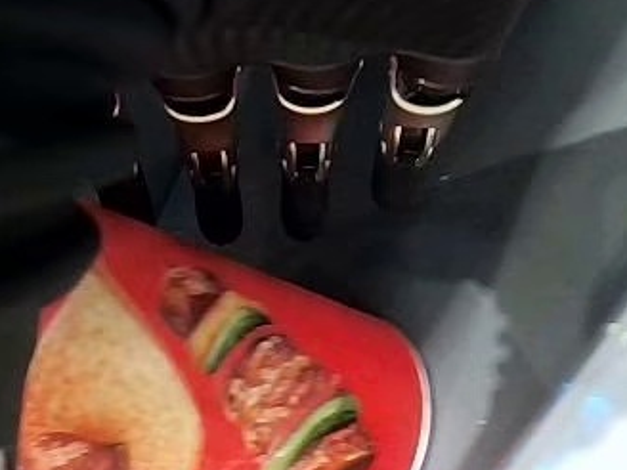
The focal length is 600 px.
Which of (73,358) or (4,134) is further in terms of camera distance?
(73,358)

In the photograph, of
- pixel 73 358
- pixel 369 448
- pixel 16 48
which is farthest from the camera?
pixel 369 448

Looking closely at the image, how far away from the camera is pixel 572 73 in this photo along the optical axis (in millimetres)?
146

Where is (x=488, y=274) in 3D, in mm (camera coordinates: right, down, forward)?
(40, 10, 144)

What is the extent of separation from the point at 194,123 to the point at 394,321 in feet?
0.25

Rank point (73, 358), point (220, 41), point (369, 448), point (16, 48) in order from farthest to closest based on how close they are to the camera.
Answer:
1. point (369, 448)
2. point (73, 358)
3. point (220, 41)
4. point (16, 48)

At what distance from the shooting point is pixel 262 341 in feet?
0.36

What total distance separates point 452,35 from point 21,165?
0.171ft

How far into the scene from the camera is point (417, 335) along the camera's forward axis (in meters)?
0.15

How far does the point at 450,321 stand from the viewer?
0.482ft

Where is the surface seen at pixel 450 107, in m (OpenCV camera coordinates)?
(0.026, -0.024, 0.124)

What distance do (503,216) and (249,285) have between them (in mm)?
65

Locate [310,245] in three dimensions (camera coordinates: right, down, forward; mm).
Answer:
(-1, 4, 199)

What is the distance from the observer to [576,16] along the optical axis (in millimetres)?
150

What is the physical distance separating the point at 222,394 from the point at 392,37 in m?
0.07

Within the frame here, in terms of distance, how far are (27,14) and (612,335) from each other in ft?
0.36

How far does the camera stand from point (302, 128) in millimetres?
130

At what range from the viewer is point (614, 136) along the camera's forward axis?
13.3 cm

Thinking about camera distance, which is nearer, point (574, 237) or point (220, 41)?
point (220, 41)

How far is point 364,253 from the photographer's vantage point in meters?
0.18

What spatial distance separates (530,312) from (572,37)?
65 mm

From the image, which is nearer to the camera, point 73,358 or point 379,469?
point 73,358

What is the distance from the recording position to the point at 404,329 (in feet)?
0.51
